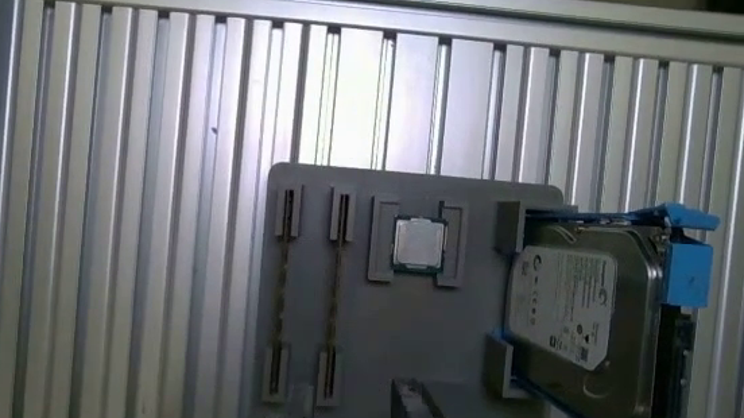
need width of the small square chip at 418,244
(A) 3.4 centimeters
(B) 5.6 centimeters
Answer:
(A) 3.4 centimeters
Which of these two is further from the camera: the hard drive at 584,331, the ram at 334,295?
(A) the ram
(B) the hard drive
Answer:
(A) the ram
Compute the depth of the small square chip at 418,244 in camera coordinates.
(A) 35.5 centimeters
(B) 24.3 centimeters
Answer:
(A) 35.5 centimeters
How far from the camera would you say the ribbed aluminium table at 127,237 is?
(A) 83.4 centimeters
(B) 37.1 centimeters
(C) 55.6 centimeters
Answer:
(B) 37.1 centimeters
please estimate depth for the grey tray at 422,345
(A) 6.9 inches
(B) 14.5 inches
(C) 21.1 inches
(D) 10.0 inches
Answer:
(B) 14.5 inches
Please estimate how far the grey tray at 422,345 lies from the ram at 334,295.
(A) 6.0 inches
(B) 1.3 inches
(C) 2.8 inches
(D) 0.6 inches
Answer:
(C) 2.8 inches
